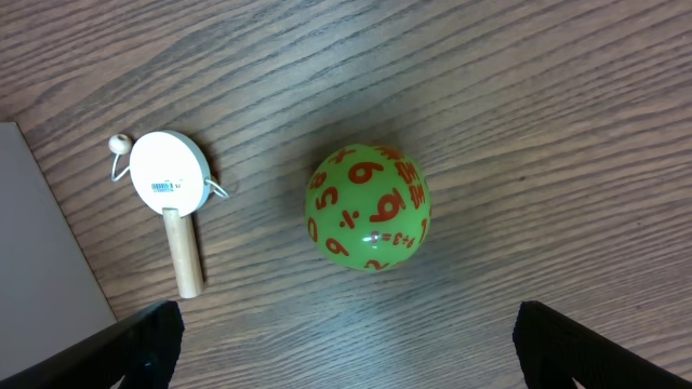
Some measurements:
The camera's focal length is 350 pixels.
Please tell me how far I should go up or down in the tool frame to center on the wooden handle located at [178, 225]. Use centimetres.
down: 3.2 centimetres
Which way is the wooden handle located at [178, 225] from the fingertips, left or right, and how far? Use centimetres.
left: 9.7 centimetres
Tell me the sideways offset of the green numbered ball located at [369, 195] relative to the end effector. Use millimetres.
right: 11 millimetres
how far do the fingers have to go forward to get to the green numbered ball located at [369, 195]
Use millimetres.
67 millimetres
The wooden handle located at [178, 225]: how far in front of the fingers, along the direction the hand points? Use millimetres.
107 millimetres
